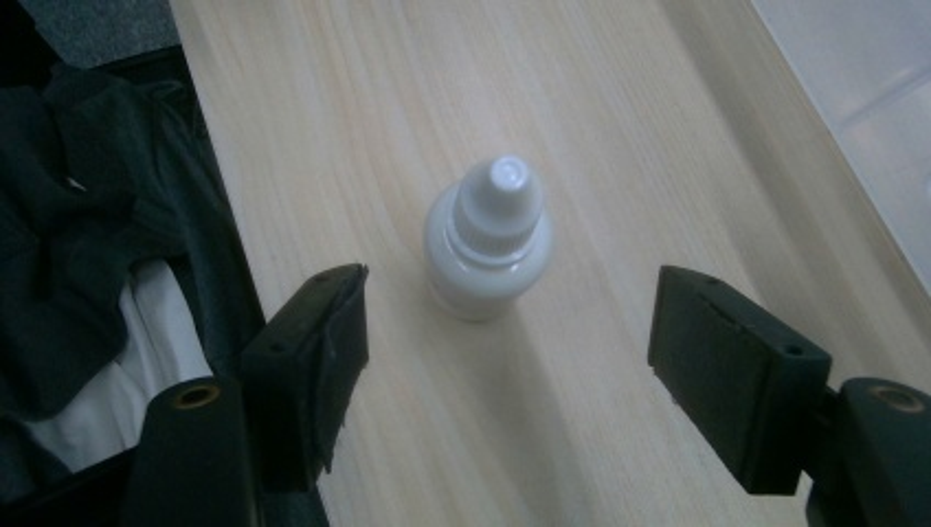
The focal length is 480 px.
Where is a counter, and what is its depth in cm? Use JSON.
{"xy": [613, 132], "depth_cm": 17.3}
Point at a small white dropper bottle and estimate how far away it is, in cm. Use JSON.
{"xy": [488, 238], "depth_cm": 9.1}
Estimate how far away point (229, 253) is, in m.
0.234
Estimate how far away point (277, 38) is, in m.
0.175
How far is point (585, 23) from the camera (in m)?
0.183
